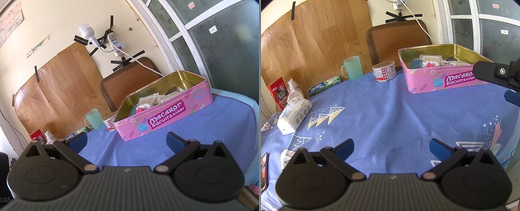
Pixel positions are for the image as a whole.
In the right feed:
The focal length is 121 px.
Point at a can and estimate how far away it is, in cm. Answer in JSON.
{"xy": [384, 72], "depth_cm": 41.1}
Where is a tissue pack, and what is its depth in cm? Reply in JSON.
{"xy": [293, 116], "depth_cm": 30.3}
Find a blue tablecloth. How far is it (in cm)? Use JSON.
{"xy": [390, 117], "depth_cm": 26.4}
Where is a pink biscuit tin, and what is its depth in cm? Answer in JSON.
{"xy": [442, 80], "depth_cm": 29.8}
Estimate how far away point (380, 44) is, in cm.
55.8
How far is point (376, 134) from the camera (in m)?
0.235
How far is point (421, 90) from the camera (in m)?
0.318
